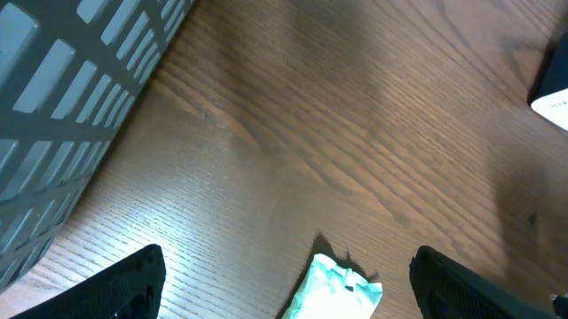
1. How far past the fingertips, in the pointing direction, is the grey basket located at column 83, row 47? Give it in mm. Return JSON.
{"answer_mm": 43}
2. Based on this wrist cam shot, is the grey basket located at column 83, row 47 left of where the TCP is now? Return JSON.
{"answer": true}
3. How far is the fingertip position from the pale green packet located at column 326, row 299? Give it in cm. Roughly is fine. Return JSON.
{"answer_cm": 20}
